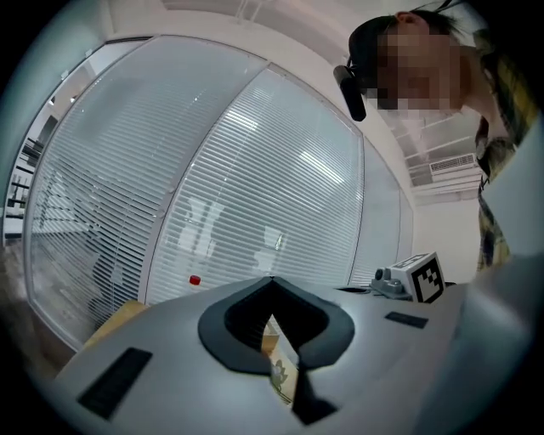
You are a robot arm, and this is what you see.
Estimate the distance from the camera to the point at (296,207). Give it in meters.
0.613 meters.

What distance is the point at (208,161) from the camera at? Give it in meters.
0.469 meters.

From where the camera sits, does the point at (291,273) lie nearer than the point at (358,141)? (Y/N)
Y.

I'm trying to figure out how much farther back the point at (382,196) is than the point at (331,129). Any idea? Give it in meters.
0.208 meters.

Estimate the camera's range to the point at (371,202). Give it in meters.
0.908 meters.

